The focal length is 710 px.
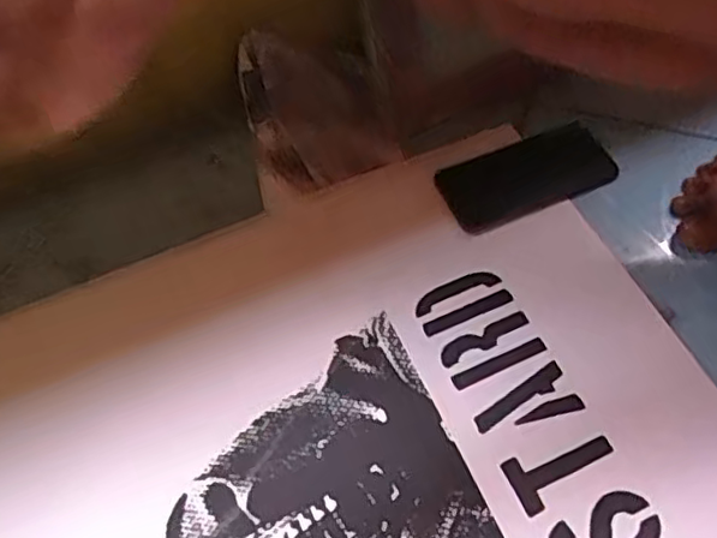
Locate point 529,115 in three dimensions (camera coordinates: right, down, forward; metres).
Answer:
(0.171, -0.153, 0.707)

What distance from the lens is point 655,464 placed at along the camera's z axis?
0.507 metres

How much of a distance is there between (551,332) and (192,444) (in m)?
0.324

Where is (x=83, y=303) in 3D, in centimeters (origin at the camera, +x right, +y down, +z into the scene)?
(-23.7, 2.9, 61.8)

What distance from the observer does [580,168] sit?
648mm

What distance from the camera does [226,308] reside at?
62.8 cm

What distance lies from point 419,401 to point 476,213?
0.184 metres

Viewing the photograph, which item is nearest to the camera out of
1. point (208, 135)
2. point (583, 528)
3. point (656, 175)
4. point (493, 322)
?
point (583, 528)

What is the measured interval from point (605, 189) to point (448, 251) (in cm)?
15.8

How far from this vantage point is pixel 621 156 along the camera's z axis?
65.3 centimetres

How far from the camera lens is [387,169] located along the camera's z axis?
652mm

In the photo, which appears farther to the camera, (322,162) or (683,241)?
(322,162)

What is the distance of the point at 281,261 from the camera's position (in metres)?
0.626

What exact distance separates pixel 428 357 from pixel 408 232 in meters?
0.120

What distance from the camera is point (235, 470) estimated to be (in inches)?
20.69

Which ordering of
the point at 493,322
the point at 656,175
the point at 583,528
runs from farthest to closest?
the point at 656,175 > the point at 493,322 > the point at 583,528

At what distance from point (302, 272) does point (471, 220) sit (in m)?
0.156

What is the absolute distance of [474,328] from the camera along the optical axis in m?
0.578

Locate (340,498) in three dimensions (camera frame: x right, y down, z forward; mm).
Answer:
(-13, 163, 505)

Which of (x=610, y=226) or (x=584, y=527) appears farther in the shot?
(x=610, y=226)

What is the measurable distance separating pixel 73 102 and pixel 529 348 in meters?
0.402

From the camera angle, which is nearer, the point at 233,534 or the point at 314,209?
the point at 233,534

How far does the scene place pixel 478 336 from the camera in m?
0.573
